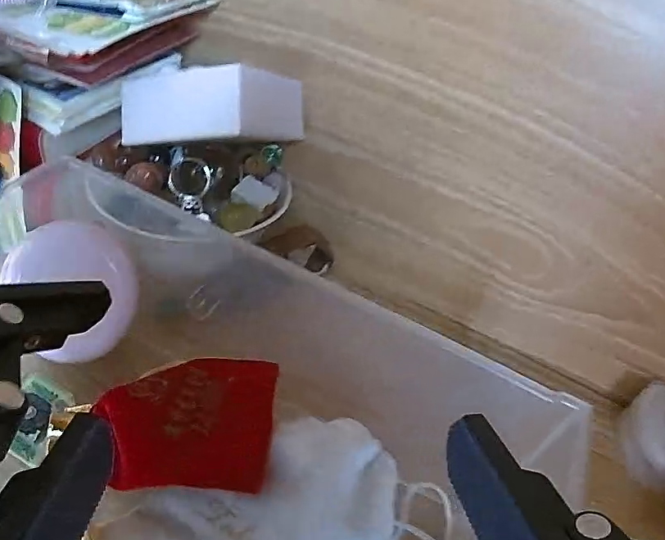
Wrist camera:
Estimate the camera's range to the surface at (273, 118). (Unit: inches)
roughly 9.5 inches
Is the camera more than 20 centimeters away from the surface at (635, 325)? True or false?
true
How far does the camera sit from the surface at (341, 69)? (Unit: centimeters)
roughly 25.5 centimeters
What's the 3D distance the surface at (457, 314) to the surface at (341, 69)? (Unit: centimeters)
roughly 15.8 centimeters
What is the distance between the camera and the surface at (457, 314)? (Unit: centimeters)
roughly 30.5 centimeters
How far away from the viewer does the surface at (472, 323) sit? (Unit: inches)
roughly 12.0 inches
